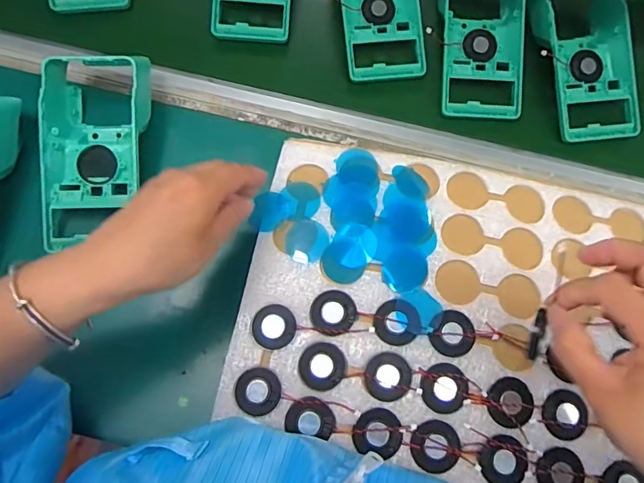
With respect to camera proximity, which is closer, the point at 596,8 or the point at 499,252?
the point at 499,252

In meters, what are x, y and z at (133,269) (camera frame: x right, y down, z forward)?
(-0.108, 0.016, 0.282)

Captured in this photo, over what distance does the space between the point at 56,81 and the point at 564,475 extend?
528mm

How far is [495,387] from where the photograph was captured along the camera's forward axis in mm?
337

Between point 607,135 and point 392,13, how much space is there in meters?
0.255

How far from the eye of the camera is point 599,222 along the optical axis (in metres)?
0.383

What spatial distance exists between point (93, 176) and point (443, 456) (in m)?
0.378

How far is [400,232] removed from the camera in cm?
37.3

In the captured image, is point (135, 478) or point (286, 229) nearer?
point (135, 478)

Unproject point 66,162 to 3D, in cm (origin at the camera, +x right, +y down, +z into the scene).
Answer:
(-23.0, -7.1, 44.7)

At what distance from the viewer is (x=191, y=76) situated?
0.512m

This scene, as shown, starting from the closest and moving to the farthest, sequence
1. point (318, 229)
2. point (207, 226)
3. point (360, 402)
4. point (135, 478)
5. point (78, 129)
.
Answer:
point (135, 478), point (207, 226), point (360, 402), point (318, 229), point (78, 129)

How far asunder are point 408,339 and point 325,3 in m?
0.398

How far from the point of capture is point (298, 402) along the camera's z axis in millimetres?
345

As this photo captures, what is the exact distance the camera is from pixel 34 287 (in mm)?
276

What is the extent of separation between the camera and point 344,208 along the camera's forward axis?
1.259 feet

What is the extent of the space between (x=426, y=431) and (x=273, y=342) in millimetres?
126

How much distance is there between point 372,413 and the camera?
1.107 feet

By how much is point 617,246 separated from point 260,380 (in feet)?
0.831

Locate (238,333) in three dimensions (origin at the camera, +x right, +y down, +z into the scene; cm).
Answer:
(-6.2, 6.9, 36.1)

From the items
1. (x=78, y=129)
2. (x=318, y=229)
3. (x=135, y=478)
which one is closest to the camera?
(x=135, y=478)

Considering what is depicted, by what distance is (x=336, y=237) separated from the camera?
14.82 inches
